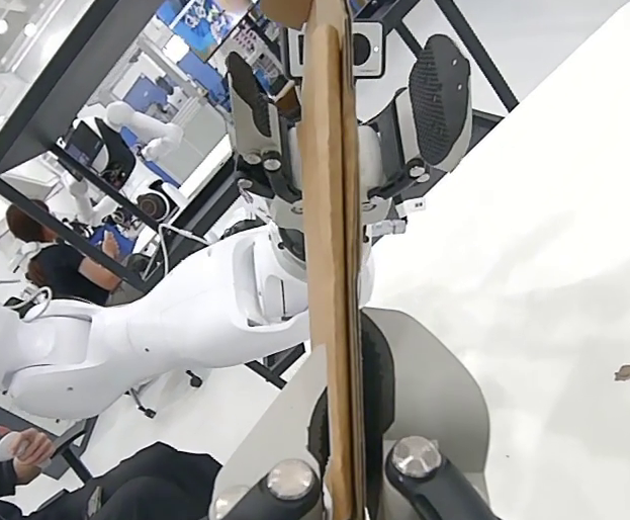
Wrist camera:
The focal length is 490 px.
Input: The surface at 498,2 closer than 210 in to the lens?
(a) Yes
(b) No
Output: a
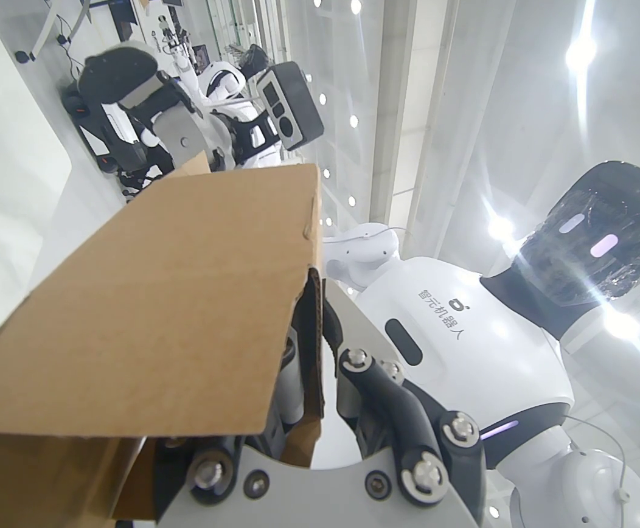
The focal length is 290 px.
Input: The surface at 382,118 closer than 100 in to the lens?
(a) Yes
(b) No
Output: b
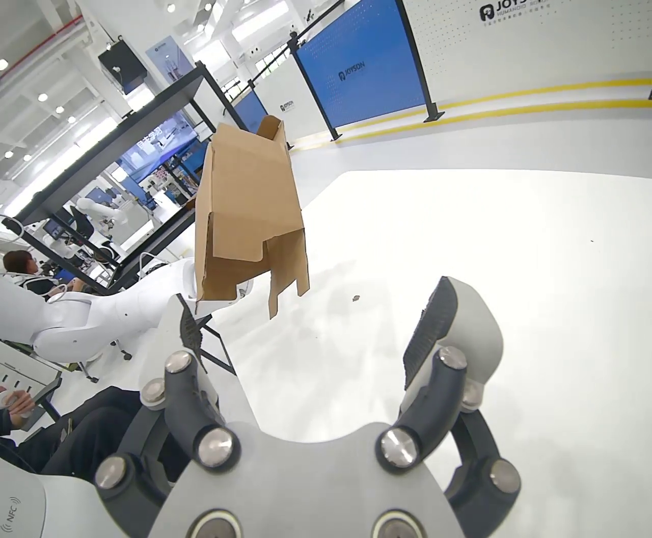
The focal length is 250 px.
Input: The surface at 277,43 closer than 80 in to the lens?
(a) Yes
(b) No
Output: b
